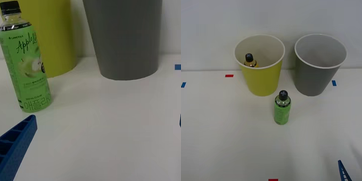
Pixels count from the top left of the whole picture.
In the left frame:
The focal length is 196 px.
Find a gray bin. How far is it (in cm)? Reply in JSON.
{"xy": [125, 27], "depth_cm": 41.2}
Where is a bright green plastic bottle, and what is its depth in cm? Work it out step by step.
Location: (24, 59)
Endpoints: (8, 1), (36, 111)
Apparent size = √((36 − 8)² + (111 − 1)²) = 114 px
Real size ≈ 20.5 cm
Distance = focal length × real size / apparent size = 196 × 20.5 / 114 = 35.2 cm
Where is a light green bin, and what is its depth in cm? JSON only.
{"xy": [48, 30], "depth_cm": 49.5}
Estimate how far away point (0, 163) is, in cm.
9.8
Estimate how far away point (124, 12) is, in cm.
39.9
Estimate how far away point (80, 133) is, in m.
0.305
